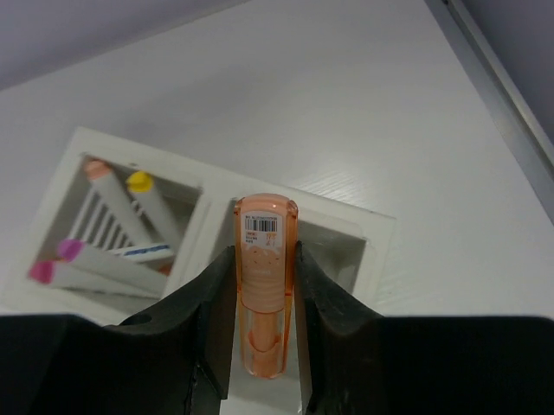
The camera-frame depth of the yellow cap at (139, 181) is 18.1 centimeters.
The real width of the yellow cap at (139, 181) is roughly 1.3 centimeters.
